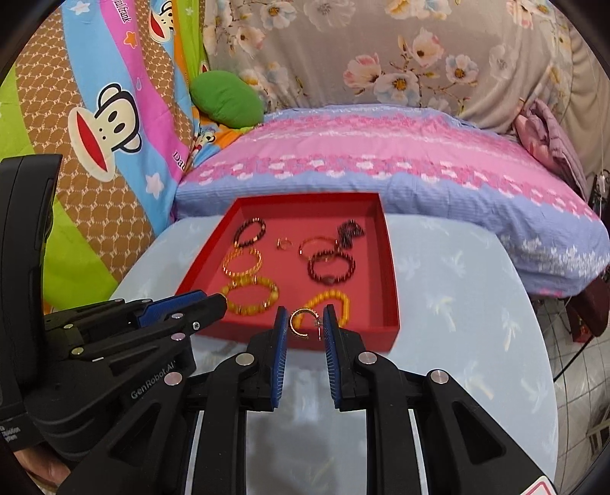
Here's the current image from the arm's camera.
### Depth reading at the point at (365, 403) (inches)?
around 2.5 in

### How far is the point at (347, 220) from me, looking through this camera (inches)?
around 15.1 in

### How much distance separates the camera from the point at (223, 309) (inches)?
around 6.1 in

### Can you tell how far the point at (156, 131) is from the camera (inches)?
around 17.4 in

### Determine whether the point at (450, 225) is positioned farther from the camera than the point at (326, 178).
no

